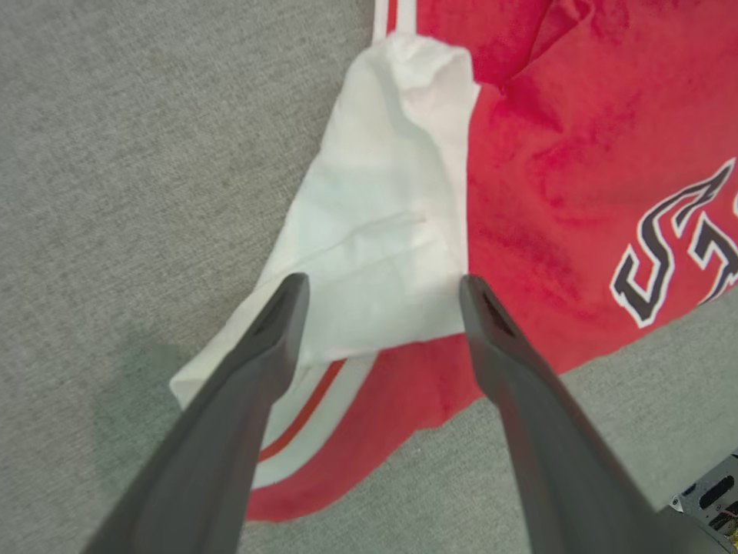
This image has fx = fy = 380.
> In this picture, how far from the camera is the red numbered jersey at x=558, y=155? Answer in a sentence.
The range from the camera to the red numbered jersey at x=558, y=155 is 0.127 m.
> What is the distance between the spot at pixel x=50, y=397 and the red numbered jersey at x=558, y=155, measured point to point? Answer in a sentence.
The distance from the spot at pixel x=50, y=397 to the red numbered jersey at x=558, y=155 is 0.189 m.
> the depth at the spot at pixel x=108, y=141? Answer in a sentence.
The depth of the spot at pixel x=108, y=141 is 0.116 m.
> distance from camera to the spot at pixel x=505, y=259? Answer in a sentence.
Along the camera's viewing axis, the spot at pixel x=505, y=259 is 0.131 m out.
> Tell me which of the spot at pixel x=36, y=114 and the spot at pixel x=460, y=522 is more distant from the lens. Answer in a sentence.
Of the spot at pixel x=36, y=114 and the spot at pixel x=460, y=522, the camera is farther from the spot at pixel x=460, y=522.
> From the camera, how far is the spot at pixel x=34, y=504? Answer in a sentence.
From the lens, the spot at pixel x=34, y=504 is about 0.125 m away.
> depth from camera for the spot at pixel x=50, y=397
Answer in a sentence.
The camera sees the spot at pixel x=50, y=397 at a depth of 0.121 m.
> distance from camera to the spot at pixel x=508, y=26? Answer in a sentence.
The scene depth at the spot at pixel x=508, y=26 is 0.127 m.
